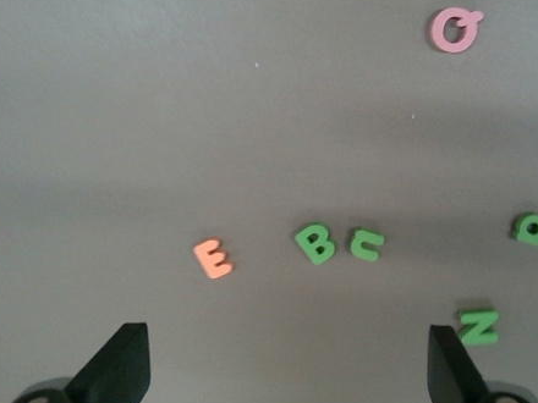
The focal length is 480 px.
If something is placed just right of the small green letter @ column 318, row 247 in the picture, is it on the side of the small green letter @ column 318, row 247 that faces the orange letter @ column 214, row 264?
[A] yes
[B] no
B
Sweeping the gripper from the image's left edge toward its right edge, which object does it meet first, the orange letter @ column 214, row 264 or the small green letter @ column 318, row 247?
[A] the orange letter
[B] the small green letter
A
